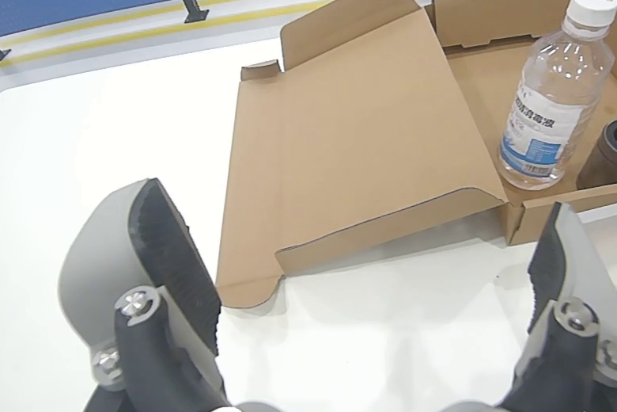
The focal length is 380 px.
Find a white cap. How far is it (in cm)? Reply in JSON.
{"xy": [594, 6], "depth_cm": 24.2}
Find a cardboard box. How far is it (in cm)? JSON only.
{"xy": [376, 131], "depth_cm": 39.1}
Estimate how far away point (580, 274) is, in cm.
9.6
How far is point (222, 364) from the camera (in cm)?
31.3
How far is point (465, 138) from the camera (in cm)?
34.2
